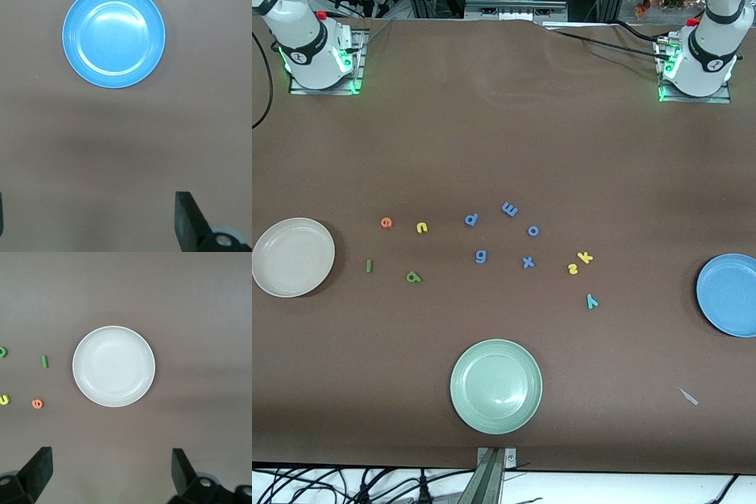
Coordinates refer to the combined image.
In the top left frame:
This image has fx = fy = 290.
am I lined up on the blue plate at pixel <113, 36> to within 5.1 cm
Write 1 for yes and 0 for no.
0
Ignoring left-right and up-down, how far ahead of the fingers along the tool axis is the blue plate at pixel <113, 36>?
42.2 cm.
